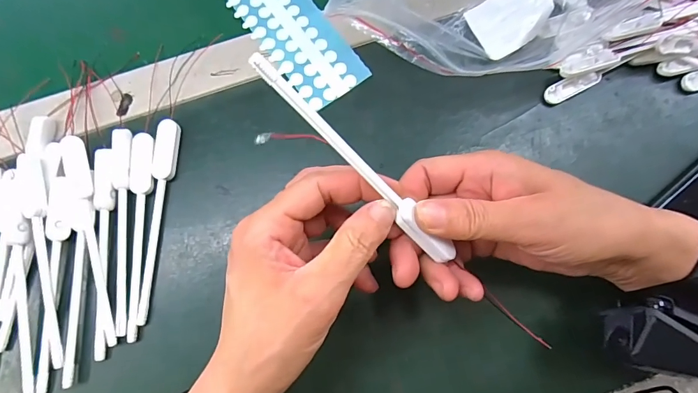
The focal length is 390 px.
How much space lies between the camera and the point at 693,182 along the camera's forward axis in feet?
0.925

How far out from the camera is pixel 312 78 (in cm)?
31.2

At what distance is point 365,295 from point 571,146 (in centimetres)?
19.3

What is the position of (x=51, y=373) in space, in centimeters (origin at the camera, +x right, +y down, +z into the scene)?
(-19.7, 11.7, 26.1)

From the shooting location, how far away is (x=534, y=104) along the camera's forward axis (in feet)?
1.002

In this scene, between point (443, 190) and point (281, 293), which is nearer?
point (281, 293)

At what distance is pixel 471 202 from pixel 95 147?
0.878 ft

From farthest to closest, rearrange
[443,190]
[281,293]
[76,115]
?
[76,115] → [443,190] → [281,293]

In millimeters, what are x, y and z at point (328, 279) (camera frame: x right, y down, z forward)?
(-9, 39, 185)

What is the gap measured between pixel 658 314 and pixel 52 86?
440 mm

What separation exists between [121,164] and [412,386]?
0.839 feet

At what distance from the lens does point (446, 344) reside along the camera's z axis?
26.9cm

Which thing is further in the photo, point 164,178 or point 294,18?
point 294,18

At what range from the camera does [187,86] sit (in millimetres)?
306

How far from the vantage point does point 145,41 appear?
324 mm

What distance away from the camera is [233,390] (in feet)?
0.596

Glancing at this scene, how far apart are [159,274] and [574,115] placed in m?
0.330

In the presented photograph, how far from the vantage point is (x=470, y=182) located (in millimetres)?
215

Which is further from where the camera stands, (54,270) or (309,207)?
(54,270)

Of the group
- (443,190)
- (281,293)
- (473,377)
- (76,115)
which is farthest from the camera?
(76,115)

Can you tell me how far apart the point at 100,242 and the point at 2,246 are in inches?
2.52

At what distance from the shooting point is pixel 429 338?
27.0 centimetres

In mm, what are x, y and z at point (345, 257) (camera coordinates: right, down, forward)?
(-2, 29, 189)
